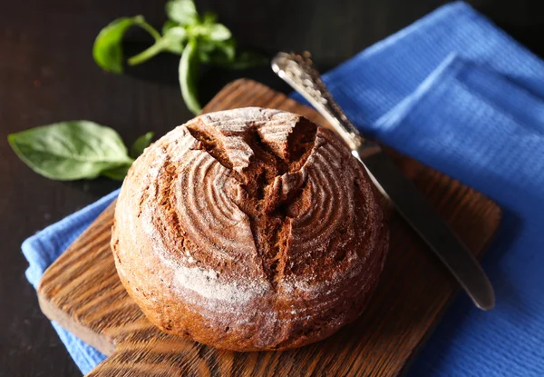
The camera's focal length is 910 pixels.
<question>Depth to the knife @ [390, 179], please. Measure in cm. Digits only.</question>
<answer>65.0</answer>
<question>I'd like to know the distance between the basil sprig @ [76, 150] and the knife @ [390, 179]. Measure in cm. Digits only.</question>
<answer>23.4</answer>
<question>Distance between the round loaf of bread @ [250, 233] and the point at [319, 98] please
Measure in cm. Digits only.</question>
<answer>17.5</answer>
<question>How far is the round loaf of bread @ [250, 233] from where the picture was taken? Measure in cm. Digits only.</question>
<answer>53.8</answer>
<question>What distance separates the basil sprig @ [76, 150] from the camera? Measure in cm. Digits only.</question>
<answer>68.1</answer>
